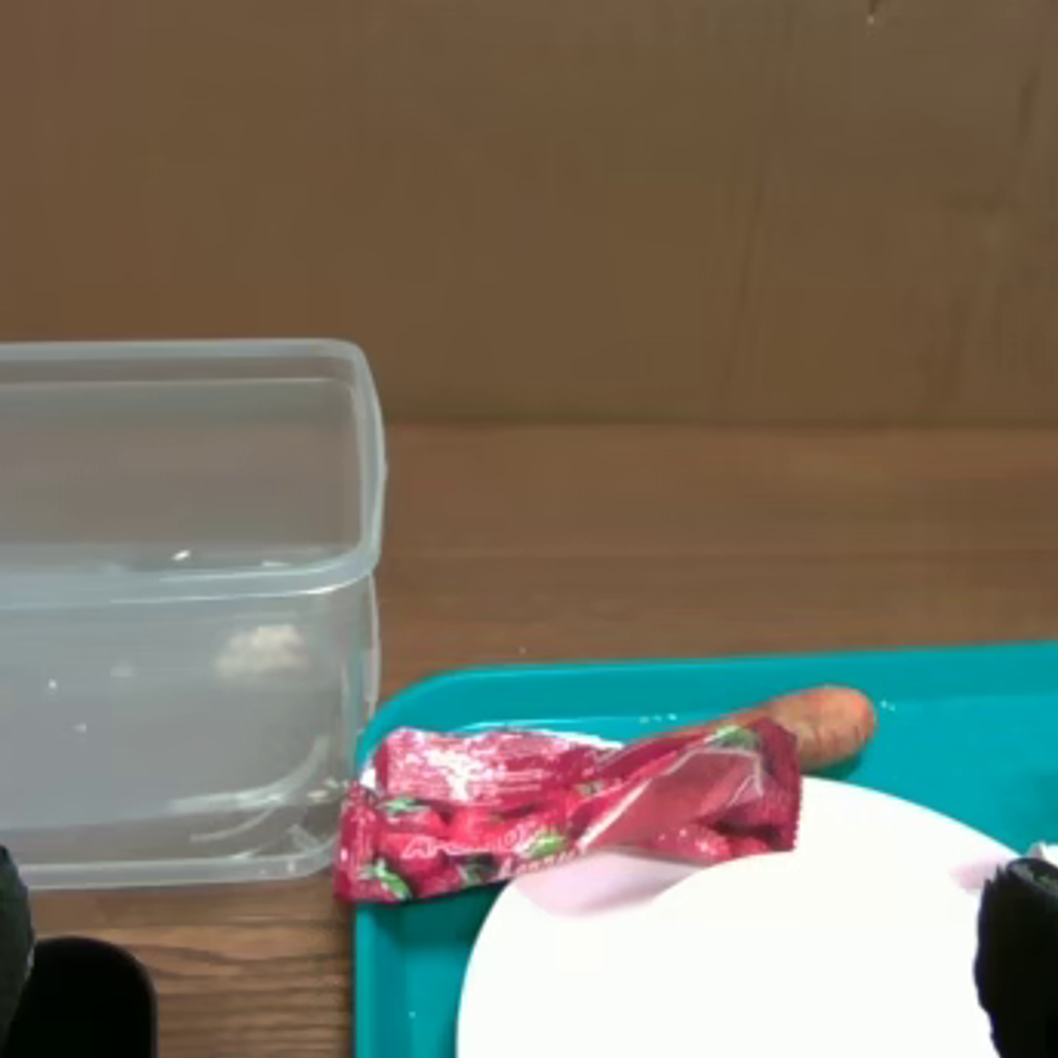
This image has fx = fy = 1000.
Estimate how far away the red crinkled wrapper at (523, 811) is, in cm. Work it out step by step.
Physical span ≈ 13.0 cm
Edge pixels: (344, 816), (799, 804)
Span in pixels = √((799 - 344)² + (816 - 804)²) = 455 px
Depth = focal length × physical span / span in pixels = 1000 × 13.0 / 455 = 28.6 cm
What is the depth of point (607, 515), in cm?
52.1
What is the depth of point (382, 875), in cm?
27.0
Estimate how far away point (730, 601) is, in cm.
45.3
